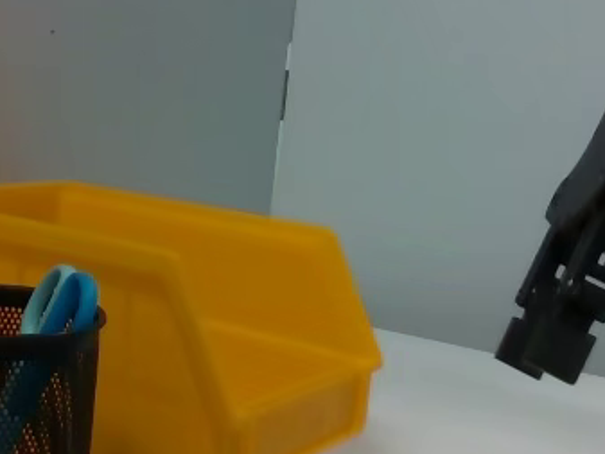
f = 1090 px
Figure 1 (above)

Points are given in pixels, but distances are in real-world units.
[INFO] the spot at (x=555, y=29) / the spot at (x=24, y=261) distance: 563 millimetres
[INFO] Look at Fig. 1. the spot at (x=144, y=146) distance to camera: 770 millimetres
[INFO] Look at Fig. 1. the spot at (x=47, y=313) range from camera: 396 millimetres
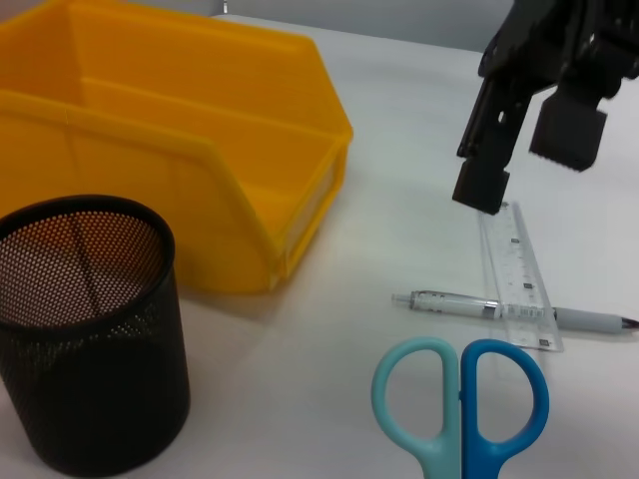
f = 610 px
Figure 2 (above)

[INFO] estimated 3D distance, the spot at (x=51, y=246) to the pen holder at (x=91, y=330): 80 millimetres
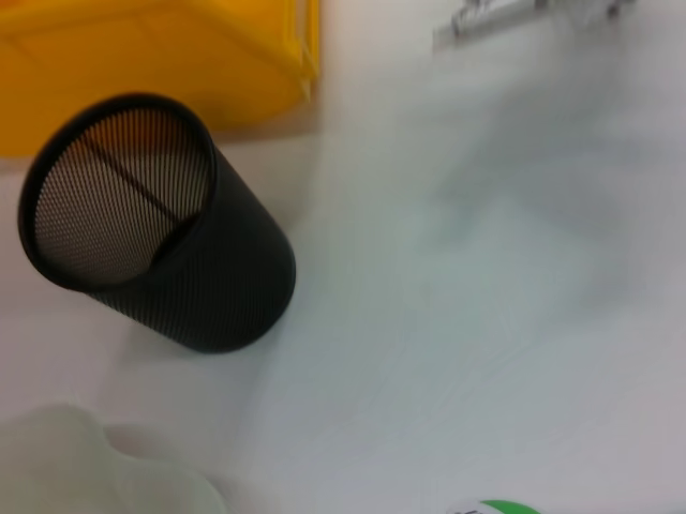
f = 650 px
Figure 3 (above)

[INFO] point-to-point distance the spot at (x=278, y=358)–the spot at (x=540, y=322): 124 millimetres
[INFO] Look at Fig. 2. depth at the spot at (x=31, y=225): 274 millimetres
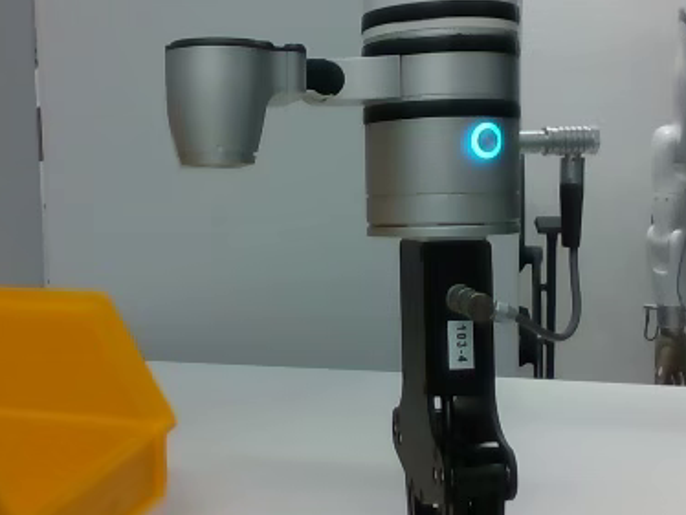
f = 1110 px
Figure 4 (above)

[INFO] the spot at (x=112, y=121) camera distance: 906 millimetres
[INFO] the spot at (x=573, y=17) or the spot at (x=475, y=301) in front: The spot at (x=475, y=301)
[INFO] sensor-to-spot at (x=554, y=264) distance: 2434 millimetres
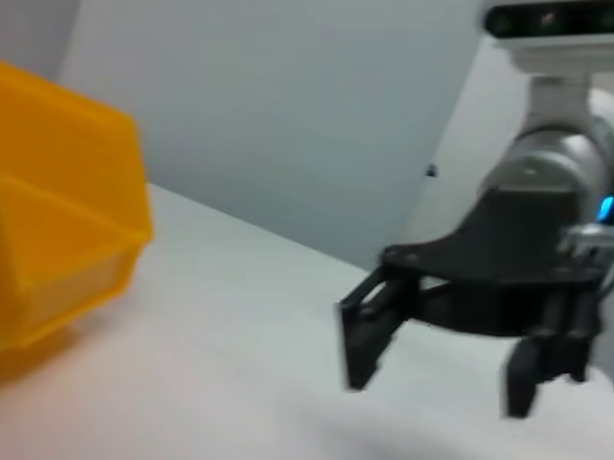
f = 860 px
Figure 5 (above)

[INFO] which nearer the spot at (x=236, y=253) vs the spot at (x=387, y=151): The spot at (x=236, y=253)
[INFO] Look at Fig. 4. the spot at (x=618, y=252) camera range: 2605 millimetres
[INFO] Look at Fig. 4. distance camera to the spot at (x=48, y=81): 901 millimetres
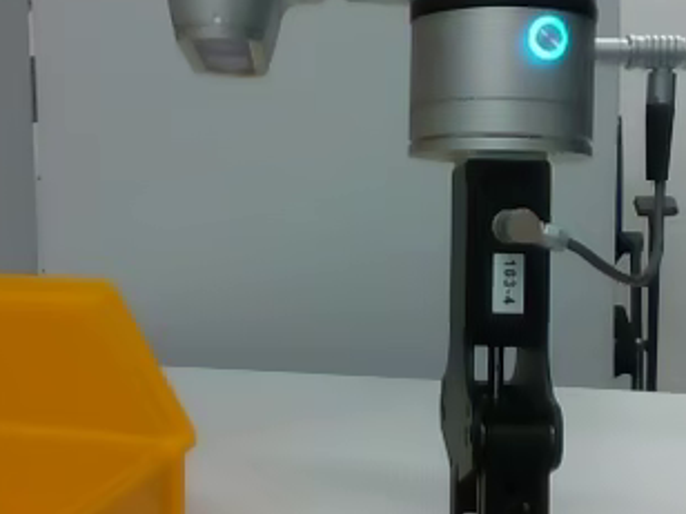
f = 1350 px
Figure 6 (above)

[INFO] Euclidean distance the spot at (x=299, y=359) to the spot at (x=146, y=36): 243 millimetres
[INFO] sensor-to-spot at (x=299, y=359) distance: 931 millimetres
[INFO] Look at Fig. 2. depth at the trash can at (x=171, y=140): 295 millimetres
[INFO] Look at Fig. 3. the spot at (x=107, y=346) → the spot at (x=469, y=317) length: 188 millimetres
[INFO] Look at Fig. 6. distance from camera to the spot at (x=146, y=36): 906 millimetres
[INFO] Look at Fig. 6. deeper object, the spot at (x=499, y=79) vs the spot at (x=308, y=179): The spot at (x=308, y=179)
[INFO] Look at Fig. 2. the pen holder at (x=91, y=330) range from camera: 223 millimetres
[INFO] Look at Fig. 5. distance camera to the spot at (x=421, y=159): 918 millimetres
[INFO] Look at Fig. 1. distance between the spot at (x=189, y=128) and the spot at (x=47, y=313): 440 millimetres
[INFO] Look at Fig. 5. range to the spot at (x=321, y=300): 699 millimetres
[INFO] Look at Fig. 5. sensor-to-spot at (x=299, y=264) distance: 766 millimetres
